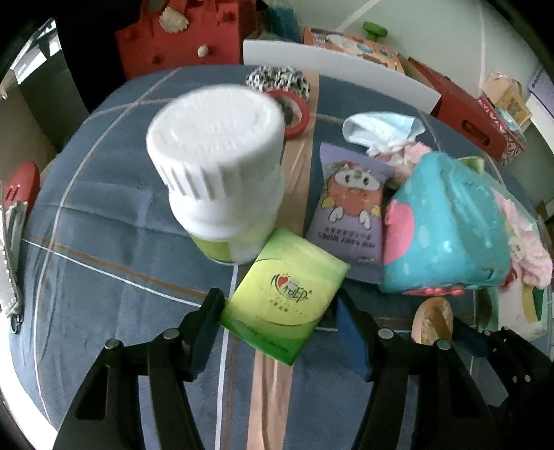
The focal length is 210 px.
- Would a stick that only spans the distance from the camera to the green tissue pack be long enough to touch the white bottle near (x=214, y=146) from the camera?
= yes
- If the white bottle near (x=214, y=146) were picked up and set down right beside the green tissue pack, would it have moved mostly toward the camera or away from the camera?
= away from the camera
